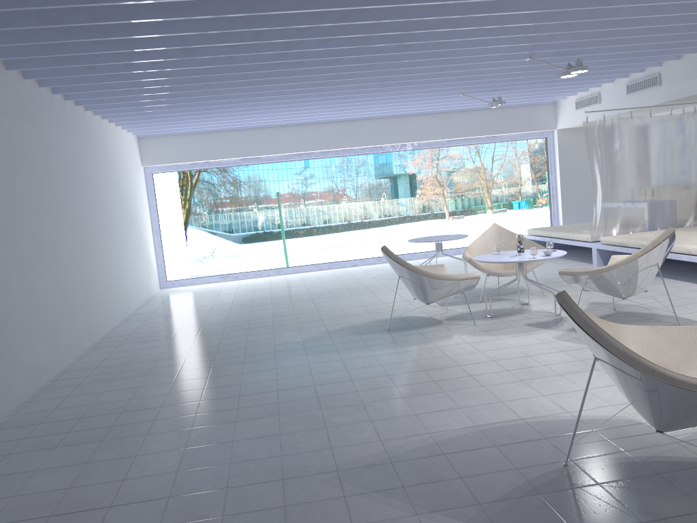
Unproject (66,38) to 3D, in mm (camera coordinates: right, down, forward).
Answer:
(-1907, -1507, 4081)

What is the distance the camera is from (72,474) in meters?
2.99

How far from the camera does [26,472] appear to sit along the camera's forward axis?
10.1 feet

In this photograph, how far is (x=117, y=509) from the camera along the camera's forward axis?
2595 millimetres

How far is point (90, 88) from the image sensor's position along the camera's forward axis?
5765 mm

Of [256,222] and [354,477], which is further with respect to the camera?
[256,222]

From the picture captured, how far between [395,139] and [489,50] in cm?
425

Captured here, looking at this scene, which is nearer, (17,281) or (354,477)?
(354,477)

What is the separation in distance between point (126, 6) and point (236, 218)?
7.91m

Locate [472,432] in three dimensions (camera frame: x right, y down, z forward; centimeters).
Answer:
(62, 86, 303)

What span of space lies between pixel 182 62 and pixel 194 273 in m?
6.89

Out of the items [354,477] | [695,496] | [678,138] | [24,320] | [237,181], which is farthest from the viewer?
[237,181]

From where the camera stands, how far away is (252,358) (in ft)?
16.1

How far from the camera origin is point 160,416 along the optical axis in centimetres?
372

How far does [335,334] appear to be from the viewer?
5.45m

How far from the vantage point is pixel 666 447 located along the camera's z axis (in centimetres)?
266

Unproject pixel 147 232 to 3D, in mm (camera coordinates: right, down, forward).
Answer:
(-3143, -452, 9433)

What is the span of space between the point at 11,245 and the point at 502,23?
413cm

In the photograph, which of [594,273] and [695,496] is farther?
[594,273]

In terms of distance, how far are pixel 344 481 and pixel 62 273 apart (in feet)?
12.8

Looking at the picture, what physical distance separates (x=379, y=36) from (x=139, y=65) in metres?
2.06

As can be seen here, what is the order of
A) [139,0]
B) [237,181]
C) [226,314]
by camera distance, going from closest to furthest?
[139,0] → [226,314] → [237,181]

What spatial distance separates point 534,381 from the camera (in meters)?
3.69
